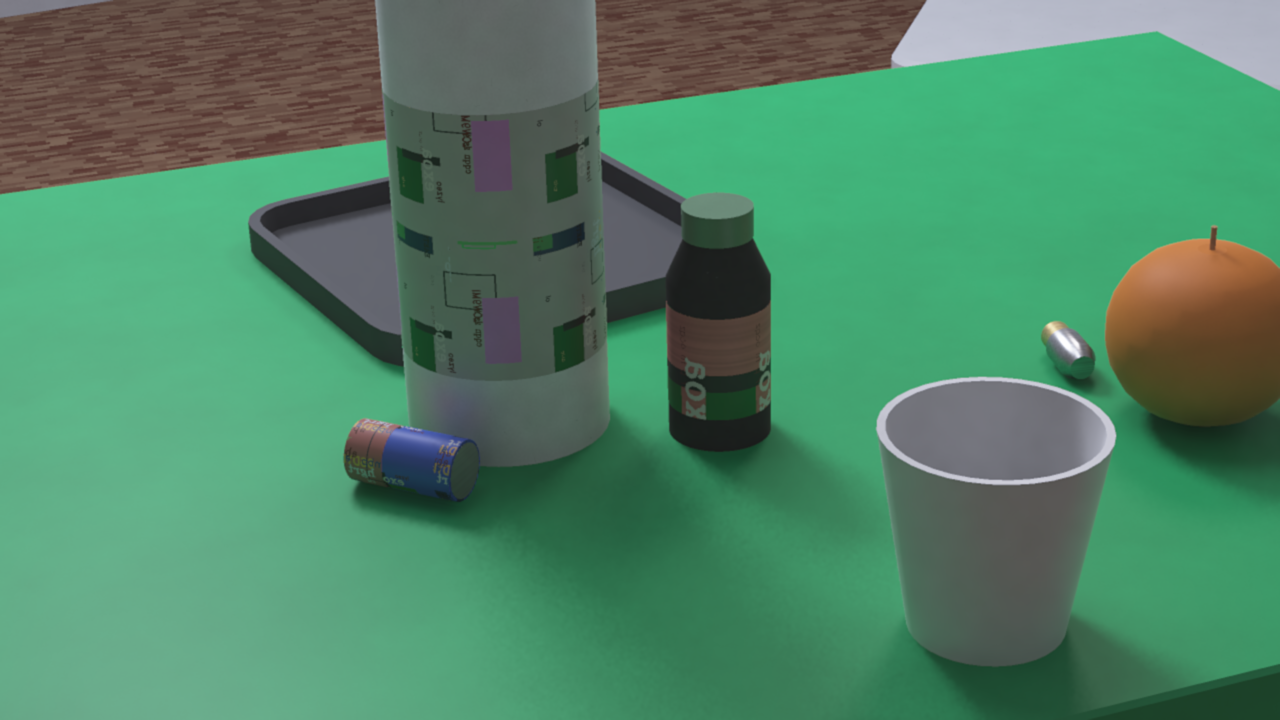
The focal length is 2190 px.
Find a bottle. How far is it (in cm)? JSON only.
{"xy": [718, 328], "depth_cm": 90.1}
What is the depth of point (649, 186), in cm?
117.0
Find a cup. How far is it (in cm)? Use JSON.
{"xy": [992, 535], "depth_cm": 74.0}
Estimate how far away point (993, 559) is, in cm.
74.6
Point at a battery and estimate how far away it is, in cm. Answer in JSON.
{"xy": [412, 459], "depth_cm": 88.3}
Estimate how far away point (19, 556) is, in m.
0.86
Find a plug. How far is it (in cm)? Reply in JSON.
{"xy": [1068, 350], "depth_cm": 97.2}
